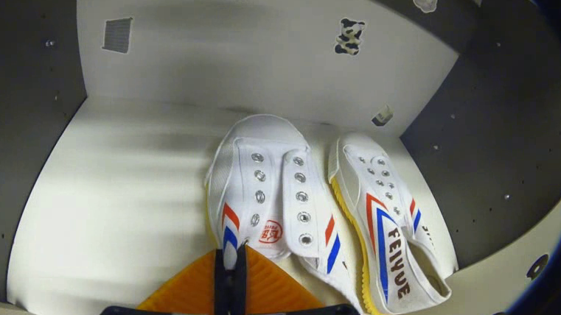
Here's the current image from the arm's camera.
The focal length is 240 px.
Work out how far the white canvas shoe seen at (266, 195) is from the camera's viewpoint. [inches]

6.9 in

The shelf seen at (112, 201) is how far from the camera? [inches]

6.0 in

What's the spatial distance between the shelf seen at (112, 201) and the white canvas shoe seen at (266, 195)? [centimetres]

12.6 cm

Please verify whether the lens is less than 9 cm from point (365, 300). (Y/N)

N

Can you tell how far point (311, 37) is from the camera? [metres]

0.230 m

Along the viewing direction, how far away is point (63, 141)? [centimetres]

16.3 cm

